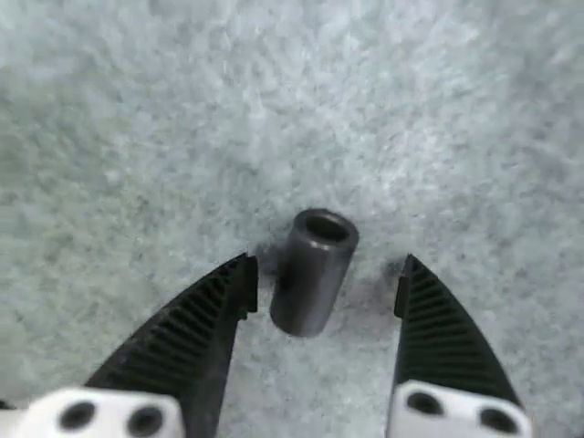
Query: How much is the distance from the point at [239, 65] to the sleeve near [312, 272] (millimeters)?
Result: About 51 millimeters.
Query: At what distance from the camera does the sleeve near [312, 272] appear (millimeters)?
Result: I'd estimate 102 millimeters.
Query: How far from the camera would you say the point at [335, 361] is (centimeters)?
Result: That's 14.4 centimeters.
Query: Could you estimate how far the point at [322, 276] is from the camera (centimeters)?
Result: 10.2 centimeters or so.
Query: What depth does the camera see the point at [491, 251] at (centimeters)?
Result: The point at [491, 251] sits about 11.6 centimeters away.
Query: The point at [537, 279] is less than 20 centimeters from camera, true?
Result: yes
